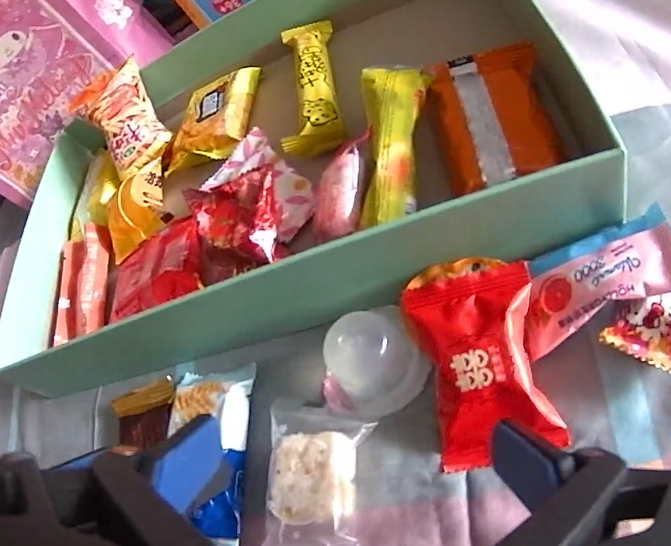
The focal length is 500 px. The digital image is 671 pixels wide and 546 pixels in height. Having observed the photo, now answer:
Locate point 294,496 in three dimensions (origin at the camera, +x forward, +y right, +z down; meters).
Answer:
(0.185, -0.017, 0.089)

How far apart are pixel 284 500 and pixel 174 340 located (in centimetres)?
9.9

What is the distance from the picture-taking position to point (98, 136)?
408 mm

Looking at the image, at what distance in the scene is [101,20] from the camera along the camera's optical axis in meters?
0.366

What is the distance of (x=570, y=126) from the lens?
0.687 feet

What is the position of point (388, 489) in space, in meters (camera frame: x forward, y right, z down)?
(0.185, 0.021, 0.086)

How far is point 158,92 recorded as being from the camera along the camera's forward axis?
0.372m

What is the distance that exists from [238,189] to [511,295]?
0.140 meters

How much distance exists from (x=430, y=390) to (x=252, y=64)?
28.7 centimetres

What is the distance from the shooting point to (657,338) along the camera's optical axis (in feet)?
0.498

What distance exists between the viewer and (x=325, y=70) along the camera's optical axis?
293 millimetres

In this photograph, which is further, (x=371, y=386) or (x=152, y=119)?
(x=152, y=119)

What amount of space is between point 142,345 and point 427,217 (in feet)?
0.522

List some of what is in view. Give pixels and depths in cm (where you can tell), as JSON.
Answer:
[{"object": "green box", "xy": [266, 303], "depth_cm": 21.0}, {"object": "clear rice-cake bag", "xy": [310, 475]}]

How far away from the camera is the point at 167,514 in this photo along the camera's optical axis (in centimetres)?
6.5

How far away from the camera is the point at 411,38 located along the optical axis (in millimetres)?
299

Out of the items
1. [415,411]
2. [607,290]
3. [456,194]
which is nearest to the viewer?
[607,290]

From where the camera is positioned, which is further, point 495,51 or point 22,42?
point 22,42
